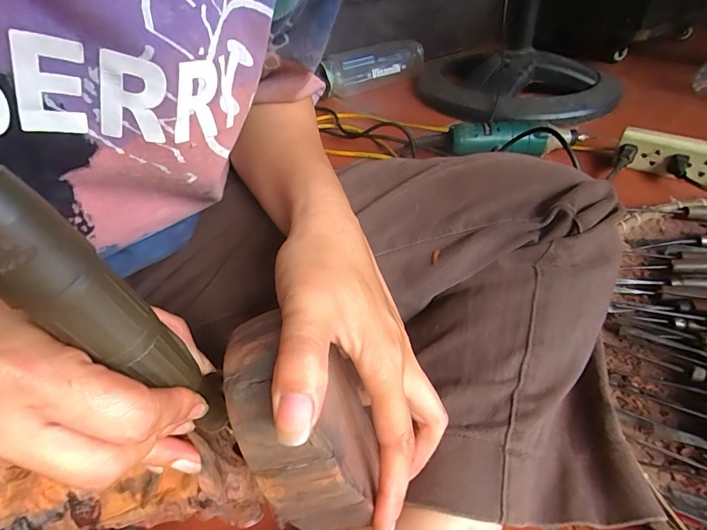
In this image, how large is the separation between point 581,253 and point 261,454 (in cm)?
24.7

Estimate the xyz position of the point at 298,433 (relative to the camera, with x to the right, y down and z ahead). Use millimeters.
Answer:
(-19, 59, 142)

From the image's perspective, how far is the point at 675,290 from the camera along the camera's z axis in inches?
15.12

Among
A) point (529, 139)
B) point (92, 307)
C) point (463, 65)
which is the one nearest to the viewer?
point (92, 307)

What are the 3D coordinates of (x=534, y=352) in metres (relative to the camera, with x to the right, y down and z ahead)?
(0.111, 0.054, 0.249)

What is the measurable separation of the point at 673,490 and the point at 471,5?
1.108 m

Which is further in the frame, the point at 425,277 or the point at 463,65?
the point at 463,65

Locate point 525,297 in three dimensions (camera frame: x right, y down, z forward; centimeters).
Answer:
(11.2, 2.1, 26.5)

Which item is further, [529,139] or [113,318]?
[529,139]

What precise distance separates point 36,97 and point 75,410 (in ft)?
0.397

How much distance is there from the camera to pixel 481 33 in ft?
3.404

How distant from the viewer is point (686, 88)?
92.0cm

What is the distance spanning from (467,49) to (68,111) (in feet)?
3.671

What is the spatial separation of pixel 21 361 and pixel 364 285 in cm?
13.3

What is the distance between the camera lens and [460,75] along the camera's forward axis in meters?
0.867

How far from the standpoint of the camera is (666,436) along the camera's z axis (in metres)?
0.287

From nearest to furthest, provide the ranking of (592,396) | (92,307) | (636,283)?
1. (92,307)
2. (592,396)
3. (636,283)

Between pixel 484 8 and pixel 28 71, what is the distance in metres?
1.126

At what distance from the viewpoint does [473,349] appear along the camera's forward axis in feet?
0.836

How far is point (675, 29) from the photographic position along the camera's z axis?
45.80 inches

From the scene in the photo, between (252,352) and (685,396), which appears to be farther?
(685,396)

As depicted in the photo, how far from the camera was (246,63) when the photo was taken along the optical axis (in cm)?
22.5

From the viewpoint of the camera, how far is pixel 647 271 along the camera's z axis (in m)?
0.428
